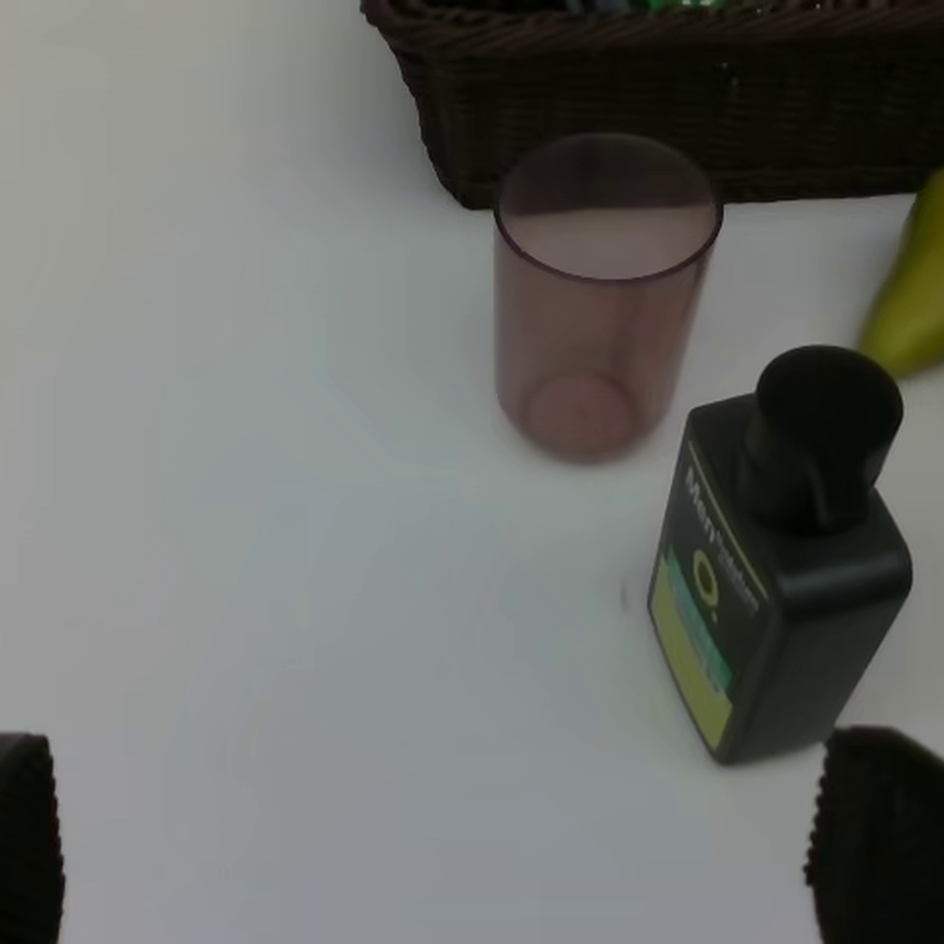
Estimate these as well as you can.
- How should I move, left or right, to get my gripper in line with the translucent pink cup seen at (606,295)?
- Right
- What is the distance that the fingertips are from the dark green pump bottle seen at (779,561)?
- Approx. 6.6 inches
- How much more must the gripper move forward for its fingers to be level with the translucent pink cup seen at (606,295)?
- Approx. 9.0 inches
